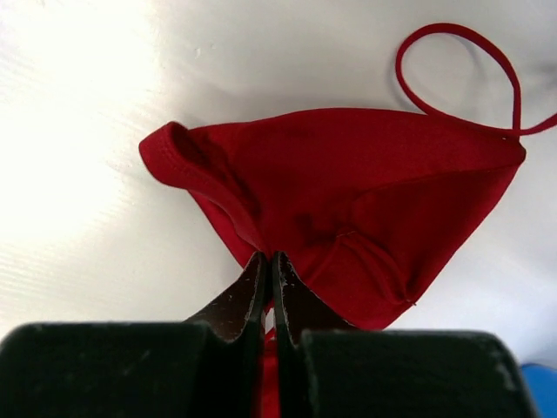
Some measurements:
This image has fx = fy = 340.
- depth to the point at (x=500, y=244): 23 centimetres
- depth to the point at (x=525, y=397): 3 centimetres
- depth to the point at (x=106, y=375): 3 centimetres
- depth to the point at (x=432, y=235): 19 centimetres
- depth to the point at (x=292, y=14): 15 centimetres
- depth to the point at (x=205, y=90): 15 centimetres
